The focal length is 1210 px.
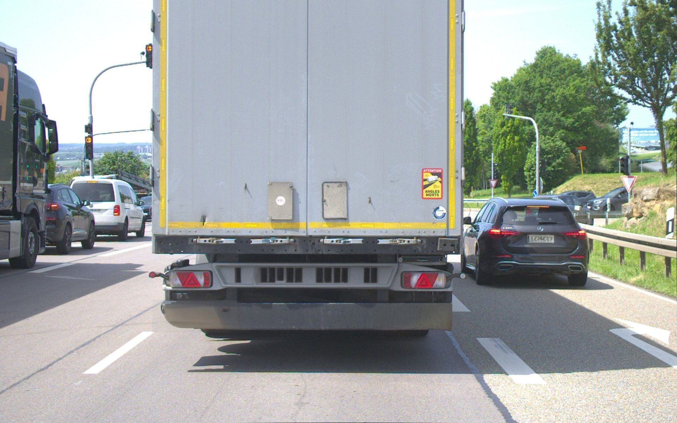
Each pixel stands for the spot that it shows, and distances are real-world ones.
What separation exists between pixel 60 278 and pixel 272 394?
11747 mm

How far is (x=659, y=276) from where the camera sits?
21.1 meters

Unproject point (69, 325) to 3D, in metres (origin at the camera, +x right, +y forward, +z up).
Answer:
(-2.96, 13.43, -1.30)

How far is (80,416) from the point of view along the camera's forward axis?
26.6ft

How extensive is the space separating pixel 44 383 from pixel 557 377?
4.20 m

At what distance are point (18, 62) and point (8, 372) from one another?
11913 millimetres

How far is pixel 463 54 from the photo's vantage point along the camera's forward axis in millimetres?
9634

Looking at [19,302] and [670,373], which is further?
[19,302]

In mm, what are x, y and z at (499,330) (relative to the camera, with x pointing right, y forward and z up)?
(1824, 13509, -1373)

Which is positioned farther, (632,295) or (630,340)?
(632,295)

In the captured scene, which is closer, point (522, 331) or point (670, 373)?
point (670, 373)

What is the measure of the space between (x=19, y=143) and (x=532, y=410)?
14.6 metres

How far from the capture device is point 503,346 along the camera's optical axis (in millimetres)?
12080

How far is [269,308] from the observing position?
10.6 meters

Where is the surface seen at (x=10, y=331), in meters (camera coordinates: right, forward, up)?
(-3.43, 12.70, -1.30)

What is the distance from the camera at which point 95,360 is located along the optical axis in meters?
10.8

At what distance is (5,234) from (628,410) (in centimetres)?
1413

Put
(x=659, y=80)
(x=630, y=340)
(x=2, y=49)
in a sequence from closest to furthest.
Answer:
(x=630, y=340) < (x=2, y=49) < (x=659, y=80)

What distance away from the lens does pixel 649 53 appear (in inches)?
1351

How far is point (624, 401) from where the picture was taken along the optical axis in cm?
897

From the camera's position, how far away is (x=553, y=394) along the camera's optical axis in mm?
9267

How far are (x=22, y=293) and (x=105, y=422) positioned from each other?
992 cm

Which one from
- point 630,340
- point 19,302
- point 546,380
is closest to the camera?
point 546,380
